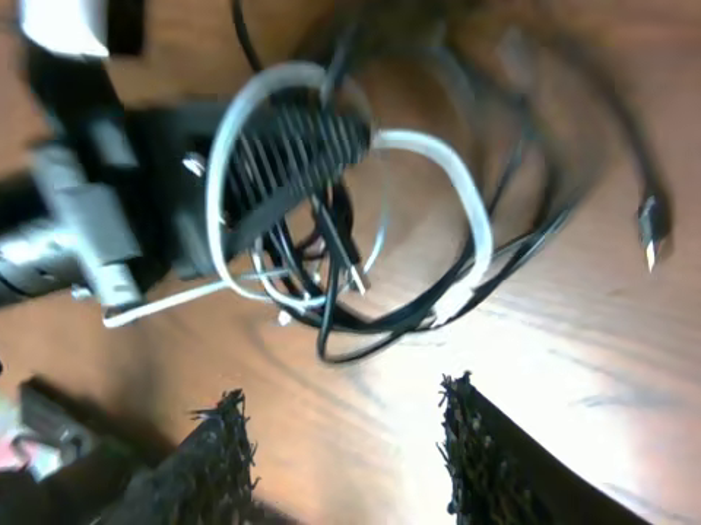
Q1. Tell me the distance between the camera and the spot at (x=237, y=481). [mm]
A1. 94 mm

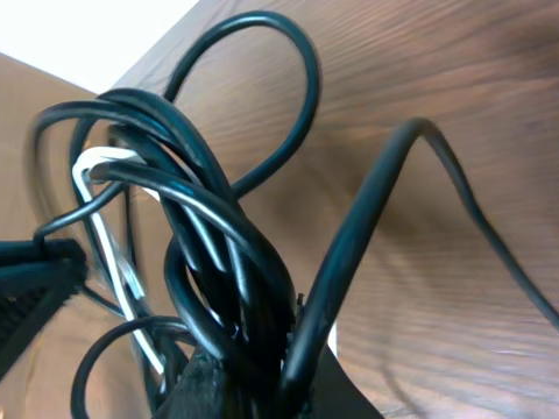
Q2. Tell me the distance between the camera and the spot at (x=254, y=382). [mm]
A2. 66 mm

